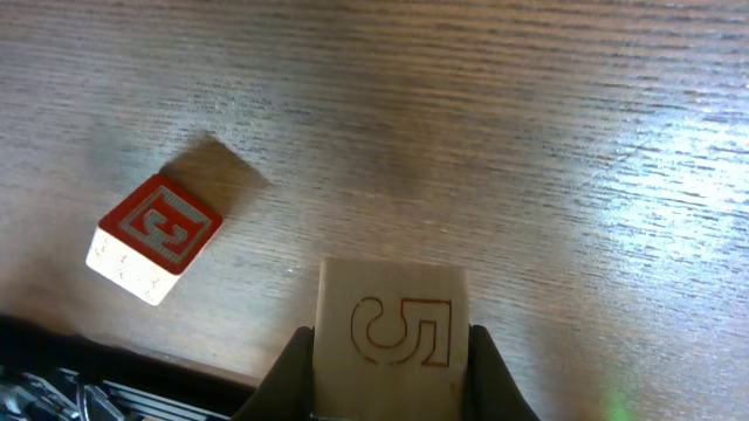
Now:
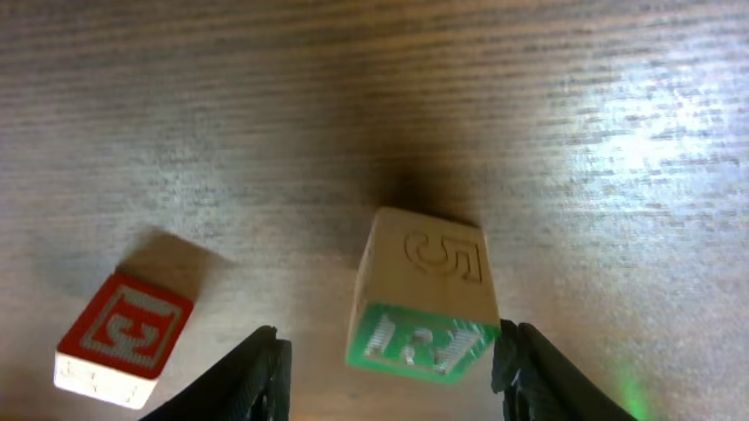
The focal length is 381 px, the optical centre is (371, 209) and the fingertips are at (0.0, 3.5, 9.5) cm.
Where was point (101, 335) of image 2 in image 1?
[137, 223]
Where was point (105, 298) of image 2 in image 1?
[146, 194]
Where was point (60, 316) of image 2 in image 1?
[98, 206]
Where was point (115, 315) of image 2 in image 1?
[152, 209]
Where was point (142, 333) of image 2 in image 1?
[173, 232]
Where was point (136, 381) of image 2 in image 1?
[160, 273]
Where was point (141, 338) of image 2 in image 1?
[171, 236]
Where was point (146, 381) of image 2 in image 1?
[170, 275]
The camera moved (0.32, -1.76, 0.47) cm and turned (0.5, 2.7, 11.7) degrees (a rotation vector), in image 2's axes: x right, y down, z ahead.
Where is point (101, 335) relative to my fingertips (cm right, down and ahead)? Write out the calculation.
In image 1: (137, 223)
Lens distortion: small
Corrected for the turn = (137, 223) rotated by (-0.5, -2.7, -11.7) degrees = (120, 277)
Disparity in y = 277 - 335 = -58 px
Pixels from centre = 277 - 209 = 68 px
Depth = (focal length * move down - pixels from centre * move ahead) / disparity = (381 * (-1.76) - 68 * 0.47) / (-58) = (-670.56 - 31.96) / (-58) = -702.52 / (-58) = 12.1 cm
Right of the camera ~ -8.7 cm
Down from the camera ~ 4.1 cm
Offset = (right, down, depth) - fingertips = (-8.7, 4.1, 12.1) - (0.0, 3.5, 9.5) = (-8.7, 0.6, 2.6) cm
Would the fingertips close on that exact spot? no
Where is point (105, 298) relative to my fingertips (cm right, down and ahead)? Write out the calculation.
In image 1: (146, 194)
Lens distortion: small
Corrected for the turn = (146, 194) rotated by (-0.5, -2.7, -11.7) degrees = (123, 246)
Disparity in y = 246 - 298 = -52 px
Pixels from centre = 246 - 209 = 37 px
Depth = (focal length * move down - pixels from centre * move ahead) / disparity = (381 * (-1.76) - 37 * 0.47) / (-52) = (-670.56 - 17.39) / (-52) = -687.95 / (-52) = 13.2 cm
Right of the camera = (x - centre x) * depth / focal length = (105 - 371) * 13.2 / 381 = -9.2 cm
Down from the camera = (y - centre y) * depth / focal length = (298 - 209) * 13.2 / 381 = 3.1 cm
Offset = (right, down, depth) - fingertips = (-9.2, 3.1, 13.2) - (0.0, 3.5, 9.5) = (-9.2, -0.4, 3.7) cm
Would the fingertips close on that exact spot? no
